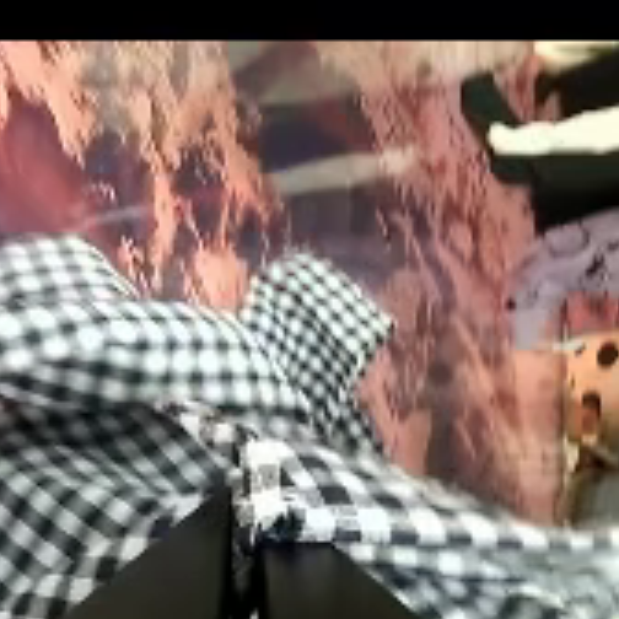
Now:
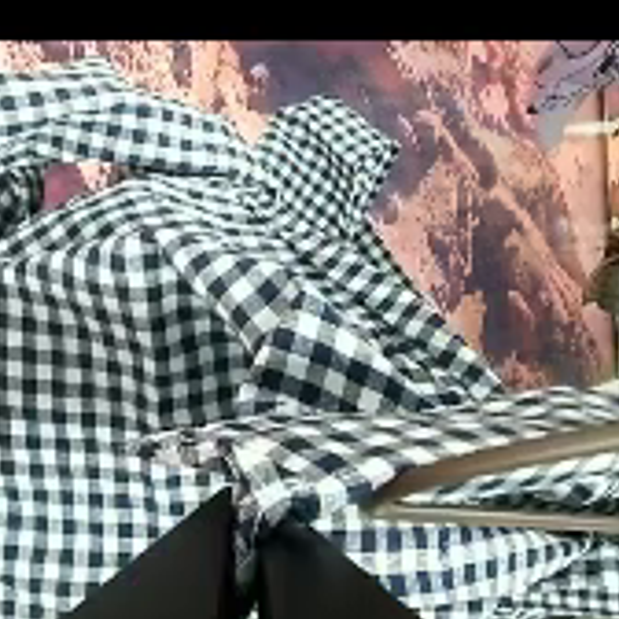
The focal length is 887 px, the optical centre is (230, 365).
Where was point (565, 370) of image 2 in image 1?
hidden
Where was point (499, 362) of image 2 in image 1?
hidden
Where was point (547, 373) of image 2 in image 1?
hidden
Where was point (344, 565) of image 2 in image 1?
on the gripper
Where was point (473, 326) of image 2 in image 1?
hidden
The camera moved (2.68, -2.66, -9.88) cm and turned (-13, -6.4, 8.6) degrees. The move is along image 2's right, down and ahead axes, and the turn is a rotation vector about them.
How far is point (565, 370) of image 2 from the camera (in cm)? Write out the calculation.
Same point in image 1: hidden, so can't triangulate
Depth ≈ 85.5 cm
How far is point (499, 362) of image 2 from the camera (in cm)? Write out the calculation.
Same point in image 1: hidden, so can't triangulate
Depth ≈ 75.6 cm
